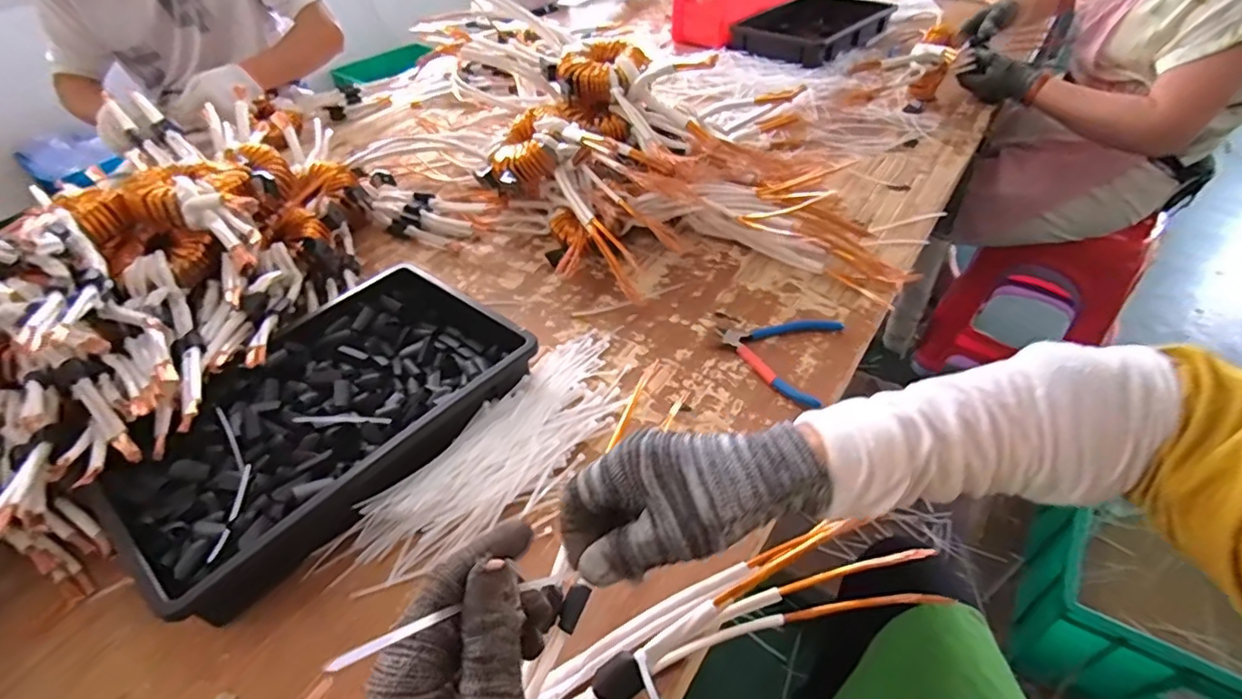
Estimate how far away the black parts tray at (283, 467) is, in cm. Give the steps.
Edge pixels: (136, 585), (477, 303)
Real span ~ 44.1 cm
Apparent span = sqrt((477 - 136)**2 + (585 - 303)**2) = 442 px
Focal length ~ 590 px
Distance = focal length * real span / apparent span = 590 * 44.1 / 442 = 58.9 cm
